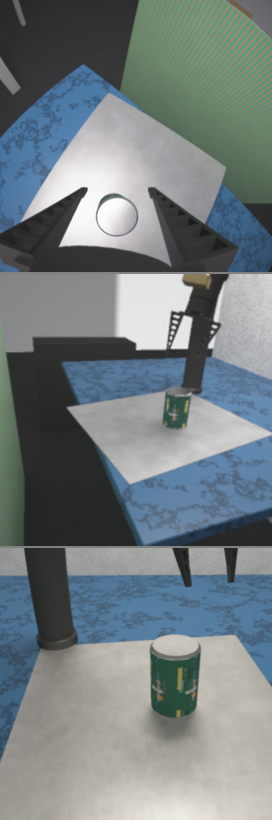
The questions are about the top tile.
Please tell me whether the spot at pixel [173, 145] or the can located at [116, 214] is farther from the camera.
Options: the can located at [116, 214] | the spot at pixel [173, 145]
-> the spot at pixel [173, 145]
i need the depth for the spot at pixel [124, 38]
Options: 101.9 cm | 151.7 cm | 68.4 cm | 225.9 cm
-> 151.7 cm
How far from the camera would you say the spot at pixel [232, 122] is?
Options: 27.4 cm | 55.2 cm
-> 55.2 cm
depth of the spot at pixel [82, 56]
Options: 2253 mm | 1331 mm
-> 1331 mm
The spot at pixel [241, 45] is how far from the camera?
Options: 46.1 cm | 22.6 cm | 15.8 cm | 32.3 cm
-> 32.3 cm
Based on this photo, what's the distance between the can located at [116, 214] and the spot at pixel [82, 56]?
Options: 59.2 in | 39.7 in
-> 59.2 in
